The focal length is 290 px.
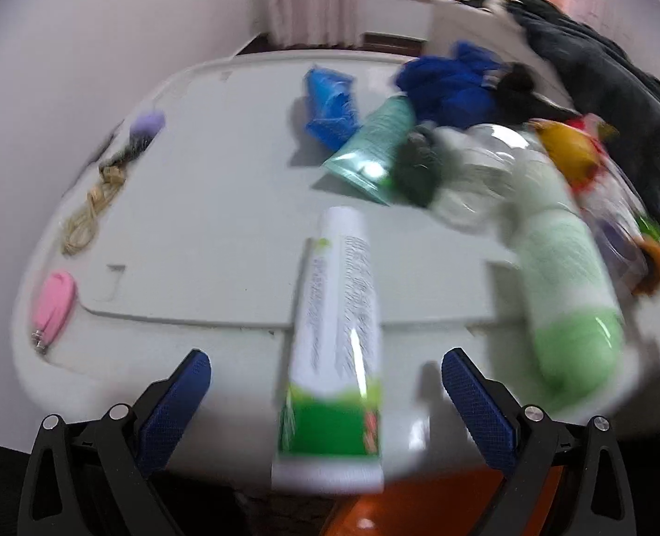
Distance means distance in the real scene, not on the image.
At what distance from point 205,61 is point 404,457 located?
49.84 inches

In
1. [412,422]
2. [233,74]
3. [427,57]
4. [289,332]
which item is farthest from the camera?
[233,74]

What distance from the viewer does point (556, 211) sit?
4.61 inches

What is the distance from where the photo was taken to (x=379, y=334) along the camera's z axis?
106 millimetres

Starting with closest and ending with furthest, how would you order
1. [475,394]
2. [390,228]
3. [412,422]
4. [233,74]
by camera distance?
[475,394] < [412,422] < [390,228] < [233,74]

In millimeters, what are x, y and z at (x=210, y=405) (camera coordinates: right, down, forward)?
(-50, 57, 102)

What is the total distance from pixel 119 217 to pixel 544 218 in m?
0.258

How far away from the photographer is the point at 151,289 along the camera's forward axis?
12.8 cm

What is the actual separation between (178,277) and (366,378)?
0.343 feet

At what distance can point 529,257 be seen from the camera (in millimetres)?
117

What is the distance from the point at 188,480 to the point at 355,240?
130 millimetres

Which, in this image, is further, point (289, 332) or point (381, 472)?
point (289, 332)

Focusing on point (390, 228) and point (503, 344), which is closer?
point (503, 344)

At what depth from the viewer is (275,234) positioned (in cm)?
15.0

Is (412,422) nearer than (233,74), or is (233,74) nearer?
(412,422)

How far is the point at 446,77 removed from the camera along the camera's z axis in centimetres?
17.3

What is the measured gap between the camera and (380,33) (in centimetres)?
142.2

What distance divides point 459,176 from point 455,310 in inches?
3.51

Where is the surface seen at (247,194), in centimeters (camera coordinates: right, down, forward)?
(-5.0, -4.5, 16.6)

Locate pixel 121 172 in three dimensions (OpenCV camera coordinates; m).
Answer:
(-0.164, -0.076, 0.173)

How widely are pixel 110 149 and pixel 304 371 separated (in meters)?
0.265

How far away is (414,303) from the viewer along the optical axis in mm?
131

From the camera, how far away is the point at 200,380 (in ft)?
0.311
